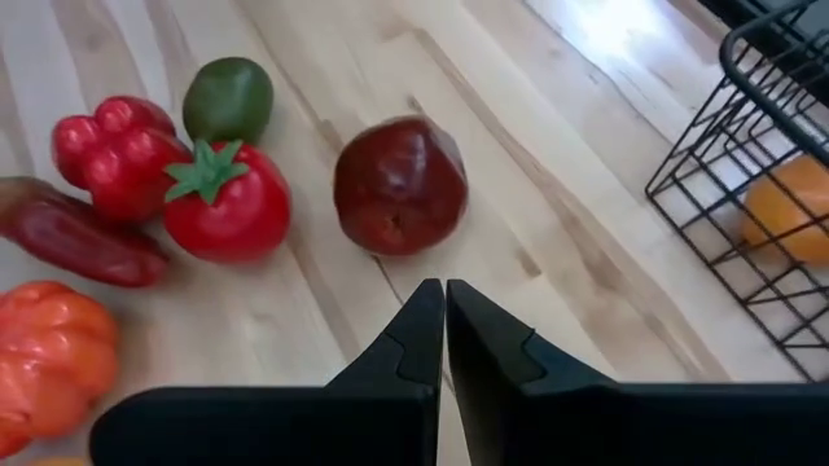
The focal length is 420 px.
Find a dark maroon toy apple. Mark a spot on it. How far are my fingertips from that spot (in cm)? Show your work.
Where the fingertips would meet: pixel (453, 301), depth ≈ 10.9 cm
Dark maroon toy apple: pixel (402, 188), depth ≈ 21.0 cm
Ahead = object depth − fingertip depth = 21.0 − 10.9 = 10.1 cm
Right of the fingertips ≈ -1.6 cm
Down from the fingertips ≈ -3.9 cm
Total distance = √(ahead² + right² + down²) = √(10.1² + (-1.6)² + (-3.9)²) = 10.9 cm
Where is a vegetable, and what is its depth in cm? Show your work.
Position in the image: (117, 146)
Opposite edges: (96, 111), (154, 215)
Size in the image = √((154 − 96)² + (215 − 111)²) = 119 px
Actual size ≈ 6.3 cm
Distance from the camera = focal length × actual size ÷ size in the image = 420 × 6.3 ÷ 119 = 22.2 cm
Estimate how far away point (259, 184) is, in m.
0.22
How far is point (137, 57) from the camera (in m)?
0.33
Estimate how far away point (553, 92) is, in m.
0.32
